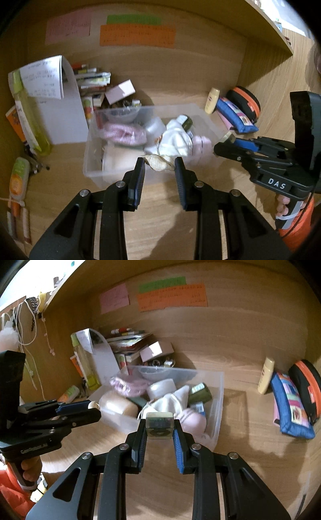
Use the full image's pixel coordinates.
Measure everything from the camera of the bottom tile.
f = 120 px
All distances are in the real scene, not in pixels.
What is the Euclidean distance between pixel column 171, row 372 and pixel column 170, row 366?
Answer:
45 millimetres
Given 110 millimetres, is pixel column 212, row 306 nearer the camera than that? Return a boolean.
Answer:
false
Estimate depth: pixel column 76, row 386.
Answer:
430 millimetres
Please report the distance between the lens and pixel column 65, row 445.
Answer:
229 millimetres
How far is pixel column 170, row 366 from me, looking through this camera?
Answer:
325 millimetres
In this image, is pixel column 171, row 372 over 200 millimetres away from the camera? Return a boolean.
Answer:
true
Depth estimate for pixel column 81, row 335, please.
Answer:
276 millimetres
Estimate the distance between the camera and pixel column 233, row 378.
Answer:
321 millimetres
